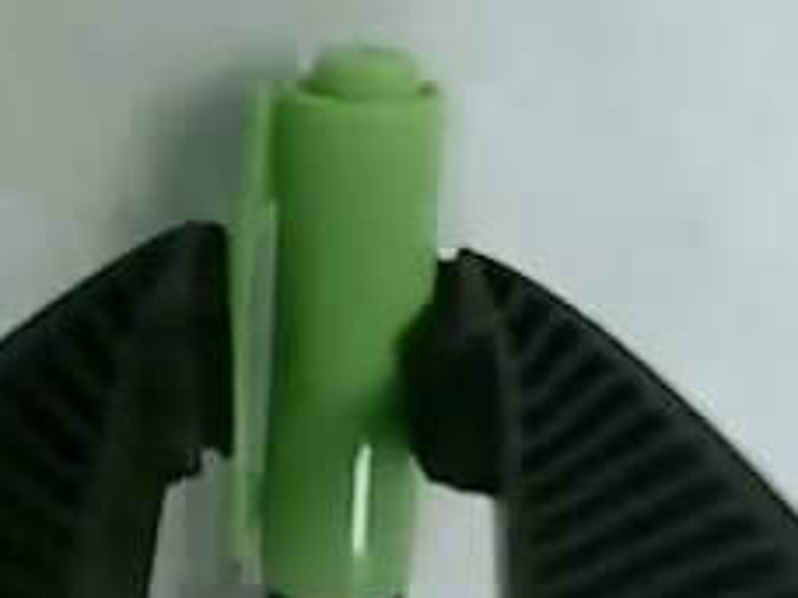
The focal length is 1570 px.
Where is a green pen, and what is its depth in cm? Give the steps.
Location: (341, 152)
Opposite edges: (233, 479), (418, 489)
Size in the image = √((418 − 233)² + (489 − 479)²) = 185 px
Actual size ≈ 1.6 cm
Depth = focal length × actual size ÷ size in the image = 1570 × 1.6 ÷ 185 = 13.6 cm
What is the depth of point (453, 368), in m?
0.127
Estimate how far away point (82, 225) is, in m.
0.150
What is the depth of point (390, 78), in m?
0.133
